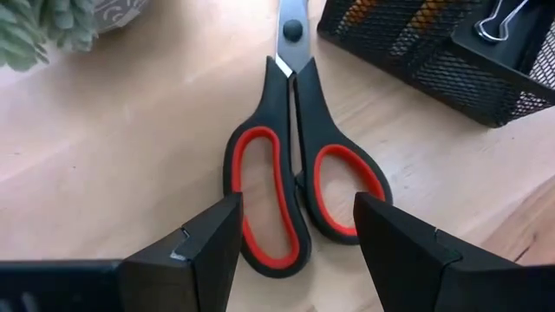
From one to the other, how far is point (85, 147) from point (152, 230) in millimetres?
53

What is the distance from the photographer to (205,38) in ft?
0.482

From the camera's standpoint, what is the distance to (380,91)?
0.146m

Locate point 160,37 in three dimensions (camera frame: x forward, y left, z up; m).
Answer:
(0.146, 0.062, 0.063)

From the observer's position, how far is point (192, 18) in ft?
0.488

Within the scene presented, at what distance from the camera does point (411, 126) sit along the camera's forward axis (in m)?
0.144

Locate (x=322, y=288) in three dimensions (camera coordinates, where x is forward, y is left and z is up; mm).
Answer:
(129, -20, -60)

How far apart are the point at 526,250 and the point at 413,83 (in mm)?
98

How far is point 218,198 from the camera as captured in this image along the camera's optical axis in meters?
0.134

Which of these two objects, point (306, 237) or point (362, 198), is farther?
point (306, 237)

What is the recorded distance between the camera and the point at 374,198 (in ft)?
0.323

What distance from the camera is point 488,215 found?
0.137 meters

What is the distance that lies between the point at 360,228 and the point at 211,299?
5.5cm

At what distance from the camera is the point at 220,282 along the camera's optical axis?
7.6 cm

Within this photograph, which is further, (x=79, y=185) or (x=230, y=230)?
(x=79, y=185)

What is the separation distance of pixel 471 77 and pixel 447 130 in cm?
2.8

